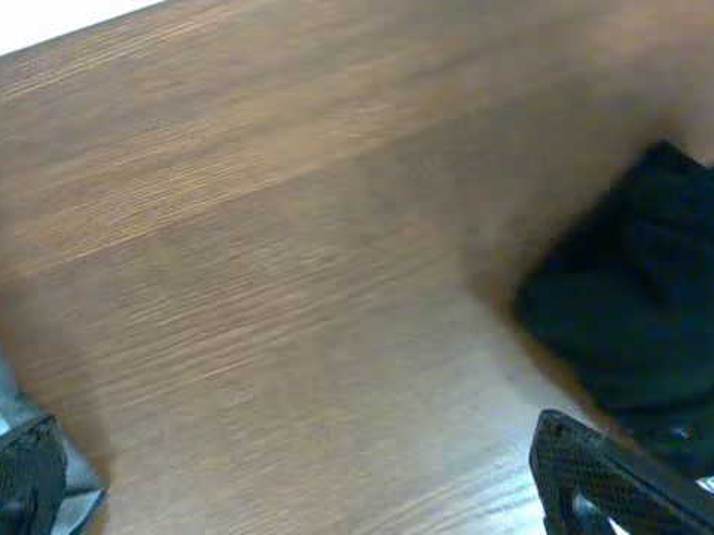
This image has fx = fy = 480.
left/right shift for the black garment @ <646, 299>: right: 20.9 cm
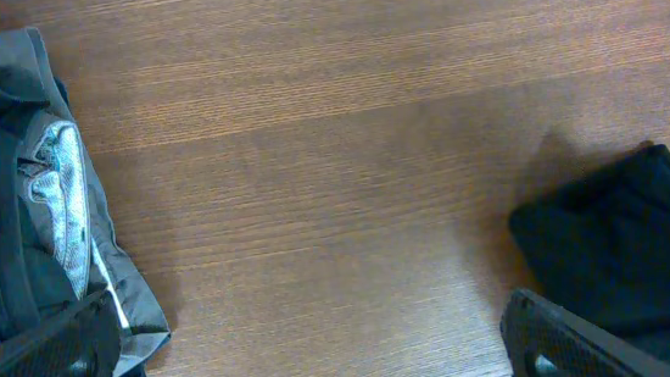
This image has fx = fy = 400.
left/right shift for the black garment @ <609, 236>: right: 24.3 cm
